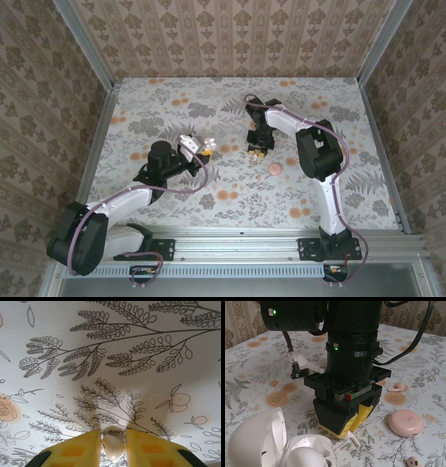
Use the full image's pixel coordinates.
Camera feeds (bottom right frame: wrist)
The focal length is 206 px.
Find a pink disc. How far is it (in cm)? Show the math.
Pixel: (406, 423)
Endpoints: (388, 423), (423, 423)
Span in the image = 423 - 388 = 35 px
True span ~ 5.0 cm
Distance = focal length * true span / span in the image = 206 * 5.0 / 35 = 29.4 cm
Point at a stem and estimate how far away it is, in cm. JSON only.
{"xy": [353, 440], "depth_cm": 30.8}
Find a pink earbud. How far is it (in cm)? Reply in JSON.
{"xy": [417, 466], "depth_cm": 26.4}
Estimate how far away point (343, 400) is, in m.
0.23
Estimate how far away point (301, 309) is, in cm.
21.0
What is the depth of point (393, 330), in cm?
61.5
